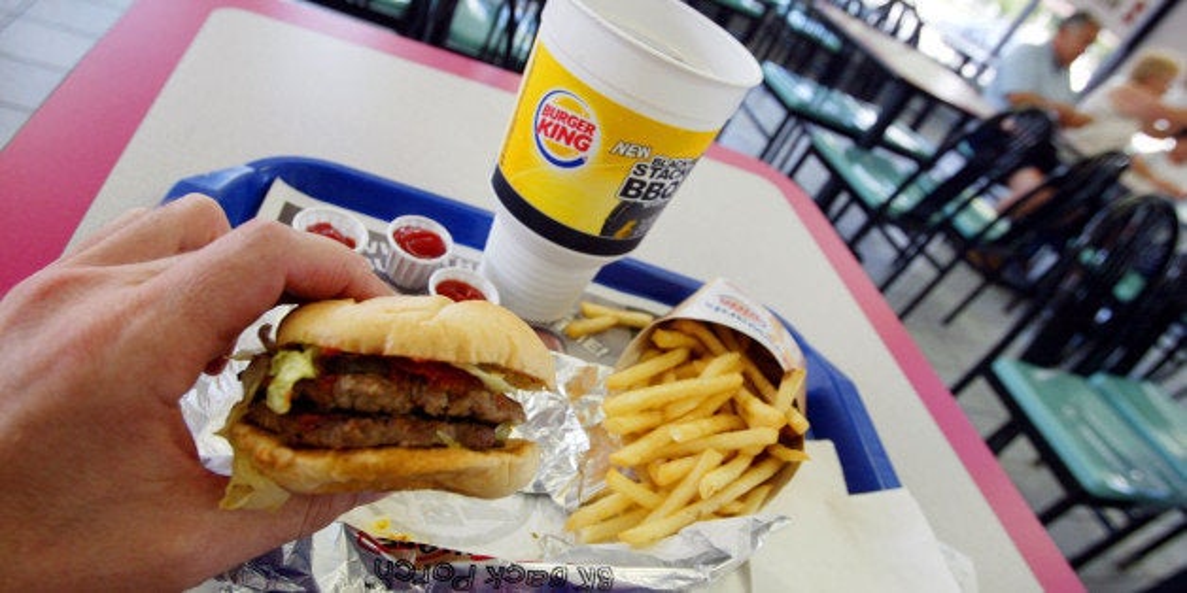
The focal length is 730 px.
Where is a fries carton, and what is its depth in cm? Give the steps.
Position in the image: (696, 422)
Endpoints: (611, 541), (772, 314)
Size in pixels = sqrt((772 - 611)^2 + (541 - 314)^2) = 278 px
Actual size ≈ 11.8 cm
Distance from the camera = focal length * actual size / size in pixels = 730 * 11.8 / 278 = 31.0 cm
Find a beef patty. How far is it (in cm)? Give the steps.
Position in the image: (388, 406)
Endpoints: (250, 406), (520, 406)
Size in pixels = 520 - 250 = 270 px
Actual size ≈ 8.9 cm
Distance from the camera = focal length * actual size / size in pixels = 730 * 8.9 / 270 = 24.1 cm
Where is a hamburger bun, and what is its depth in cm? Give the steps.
Position in the image: (392, 463)
Endpoints: (233, 463), (543, 346)
Size in pixels = sqrt((543 - 233)^2 + (463 - 346)^2) = 331 px
Actual size ≈ 10.3 cm
Distance from the camera = focal length * actual size / size in pixels = 730 * 10.3 / 331 = 22.7 cm
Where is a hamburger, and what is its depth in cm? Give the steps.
Position in the image: (386, 403)
Endpoints: (220, 433), (552, 372)
Size in pixels = sqrt((552 - 220)^2 + (433 - 372)^2) = 338 px
Actual size ≈ 10.8 cm
Distance from the camera = focal length * actual size / size in pixels = 730 * 10.8 / 338 = 23.3 cm
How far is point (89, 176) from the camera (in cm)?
31.6
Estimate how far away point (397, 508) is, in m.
0.276
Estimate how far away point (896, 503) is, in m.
0.292
